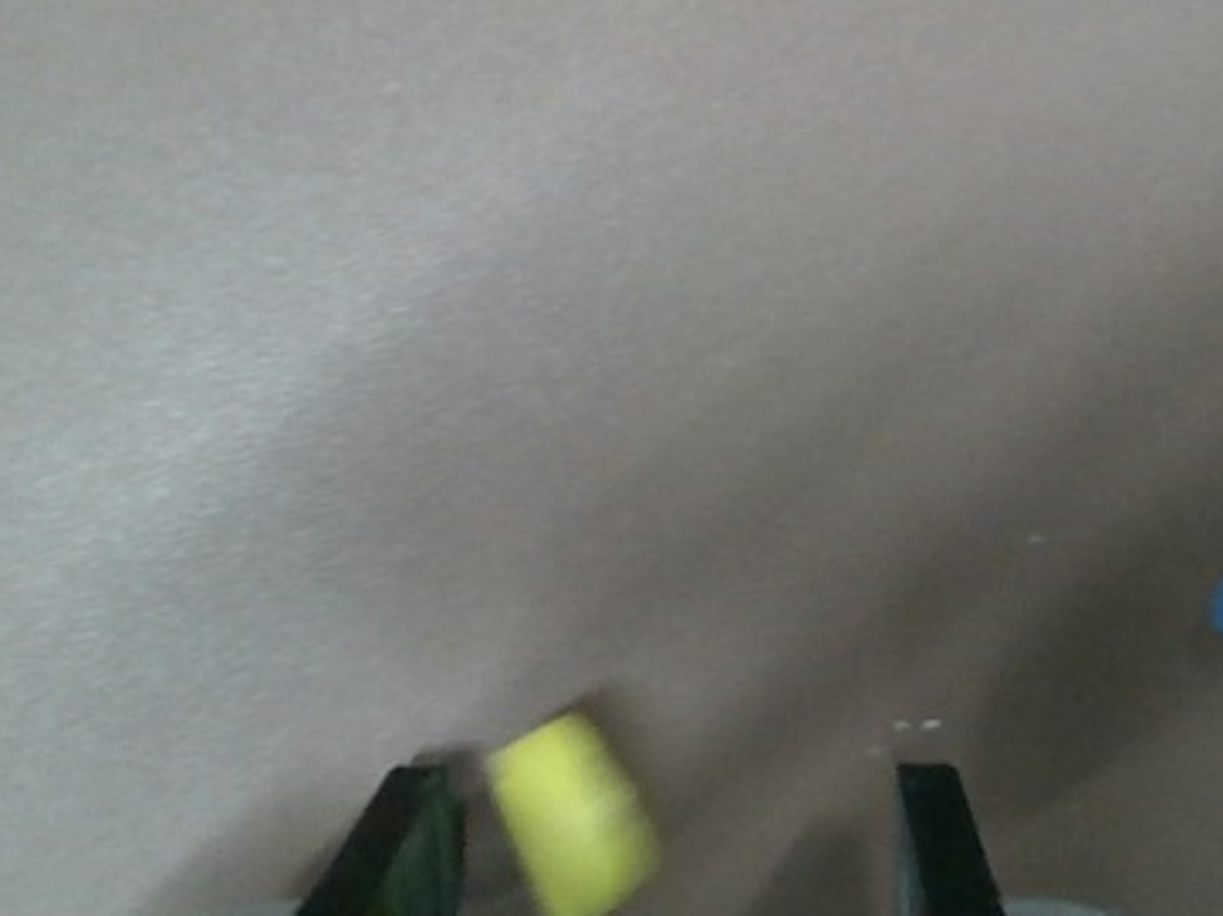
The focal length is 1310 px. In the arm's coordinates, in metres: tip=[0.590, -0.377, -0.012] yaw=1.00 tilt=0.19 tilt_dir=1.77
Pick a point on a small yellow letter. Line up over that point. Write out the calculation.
Small yellow letter: at (569, 819)
Where the gripper would land: (671, 831)
Error right in the image ≈ -0.013 m
Error up in the image ≈ 0.005 m
Image right, in the arm's axes = (cos(yaw), sin(yaw)) = (cos(1.00), sin(1.00)) = (0.540, 0.841)
Image up, in the arm's axes = (-sin(yaw), cos(yaw)) = (-0.841, 0.540)
Move = error right × image right + error up × image up = -0.013 × (0.540, 0.841) + 0.005 × (-0.841, 0.540) = (-0.011, -0.008) m
New position = tip + move = (0.590, -0.377) + (-0.011, -0.008) = (0.579, -0.385) m
Length of the move = √((-0.011)² + (-0.008)²) = 0.014 m
Already lined up (within 0.02 m)? 0.014 < 0.02, so yes
